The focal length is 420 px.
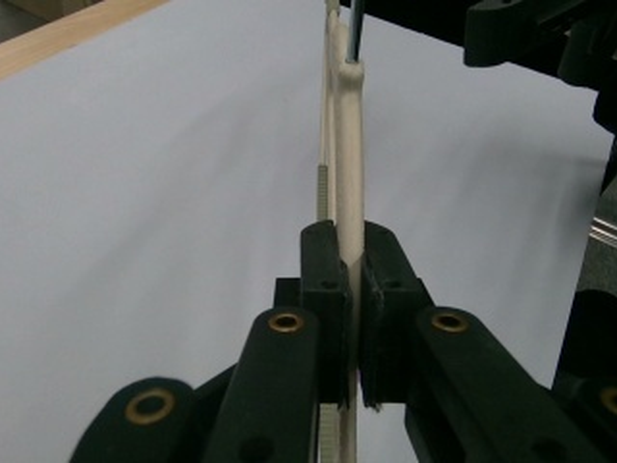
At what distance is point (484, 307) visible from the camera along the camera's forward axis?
0.882 feet

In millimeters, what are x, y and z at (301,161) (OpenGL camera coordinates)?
(-6, 57, -339)

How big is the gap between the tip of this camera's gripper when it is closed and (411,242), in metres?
0.195

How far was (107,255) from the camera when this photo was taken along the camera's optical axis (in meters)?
0.269

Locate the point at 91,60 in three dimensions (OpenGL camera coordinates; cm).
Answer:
(-21.3, 16.8, -40.4)

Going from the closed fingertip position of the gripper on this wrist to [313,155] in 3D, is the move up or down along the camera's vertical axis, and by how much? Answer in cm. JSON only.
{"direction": "up", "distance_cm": 7.0}

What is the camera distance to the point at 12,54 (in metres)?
0.435

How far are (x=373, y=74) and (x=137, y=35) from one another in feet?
0.829

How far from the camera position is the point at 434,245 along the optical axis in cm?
29.7

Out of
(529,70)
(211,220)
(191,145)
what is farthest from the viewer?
(529,70)

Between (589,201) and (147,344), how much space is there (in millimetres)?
344

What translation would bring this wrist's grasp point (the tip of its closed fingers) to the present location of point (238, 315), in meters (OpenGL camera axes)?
(-0.050, -0.043, -0.137)

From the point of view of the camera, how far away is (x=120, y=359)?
229 millimetres

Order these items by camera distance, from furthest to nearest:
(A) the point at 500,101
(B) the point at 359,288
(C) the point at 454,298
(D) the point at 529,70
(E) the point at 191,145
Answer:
(D) the point at 529,70
(A) the point at 500,101
(E) the point at 191,145
(C) the point at 454,298
(B) the point at 359,288

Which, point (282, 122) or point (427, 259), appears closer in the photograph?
point (427, 259)

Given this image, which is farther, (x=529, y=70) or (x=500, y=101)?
(x=529, y=70)

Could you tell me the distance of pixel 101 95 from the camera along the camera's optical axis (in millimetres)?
372

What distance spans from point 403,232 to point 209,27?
1.085ft

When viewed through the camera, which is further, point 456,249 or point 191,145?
point 191,145

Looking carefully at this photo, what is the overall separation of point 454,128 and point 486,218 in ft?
0.353

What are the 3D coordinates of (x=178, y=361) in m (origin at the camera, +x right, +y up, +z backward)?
(-0.072, -0.072, -0.230)

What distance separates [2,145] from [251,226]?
212 millimetres

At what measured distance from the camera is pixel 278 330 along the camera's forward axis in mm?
68

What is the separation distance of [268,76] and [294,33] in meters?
0.092

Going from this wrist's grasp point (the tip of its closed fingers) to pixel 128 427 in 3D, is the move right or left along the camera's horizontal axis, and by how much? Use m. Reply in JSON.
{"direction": "left", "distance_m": 0.030}

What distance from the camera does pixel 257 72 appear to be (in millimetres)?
414

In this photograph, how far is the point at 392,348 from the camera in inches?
2.93
